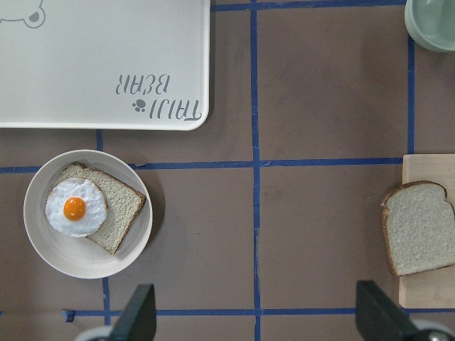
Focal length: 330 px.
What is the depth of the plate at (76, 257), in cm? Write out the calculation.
Real size ≈ 19.9 cm
Edges: (88, 150), (88, 278)
Apparent size = 278 - 150 = 128 px
Distance = focal length · real size / apparent size = 330 · 19.9 / 128 = 51.3 cm
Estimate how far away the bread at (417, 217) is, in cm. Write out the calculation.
Real size ≈ 13.5 cm
Edges: (410, 182), (428, 269)
Apparent size = √((428 - 410)² + (269 - 182)²) = 89 px
Distance = focal length · real size / apparent size = 330 · 13.5 / 89 = 50.1 cm
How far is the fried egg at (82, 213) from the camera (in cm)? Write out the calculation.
Real size ≈ 9.2 cm
Edges: (55, 187), (98, 229)
Apparent size = √((98 - 55)² + (229 - 187)²) = 60 px
Distance = focal length · real size / apparent size = 330 · 9.2 / 60 = 50.6 cm
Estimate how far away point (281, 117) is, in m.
0.508
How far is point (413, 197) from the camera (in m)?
0.486
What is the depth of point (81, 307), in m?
0.540
